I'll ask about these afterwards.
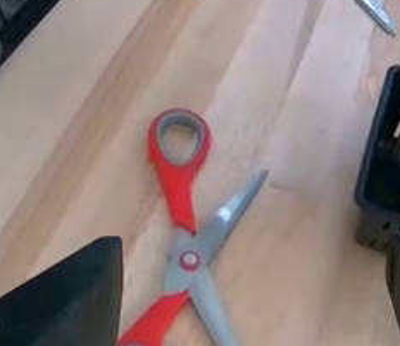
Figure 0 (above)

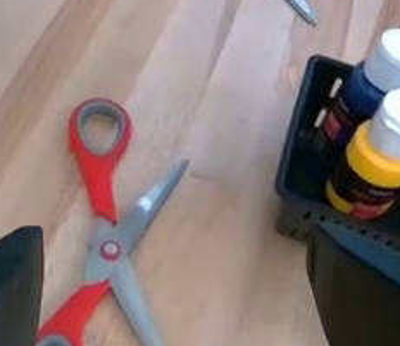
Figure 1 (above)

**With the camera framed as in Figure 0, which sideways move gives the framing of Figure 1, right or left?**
Right.

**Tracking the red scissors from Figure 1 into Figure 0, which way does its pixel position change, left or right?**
Right.

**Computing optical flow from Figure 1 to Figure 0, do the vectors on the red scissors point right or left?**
Right.

